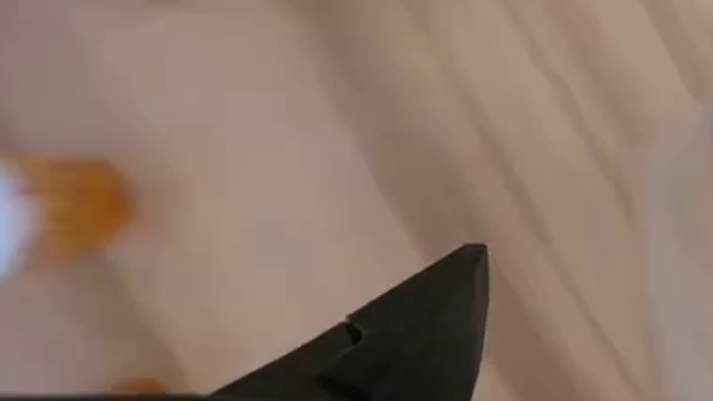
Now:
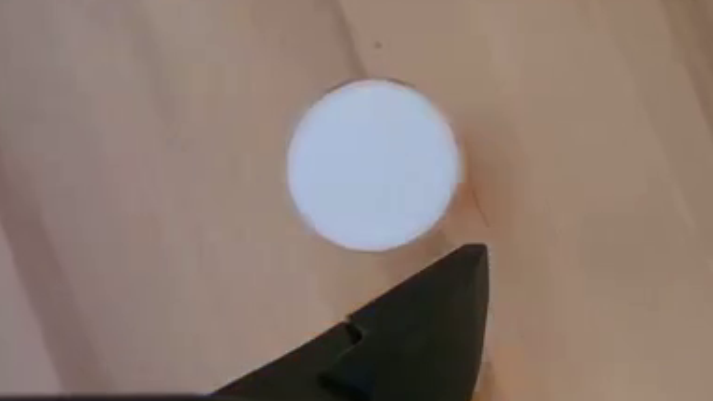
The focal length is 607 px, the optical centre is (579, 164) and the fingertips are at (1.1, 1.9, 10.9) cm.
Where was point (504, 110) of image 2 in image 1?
[145, 130]
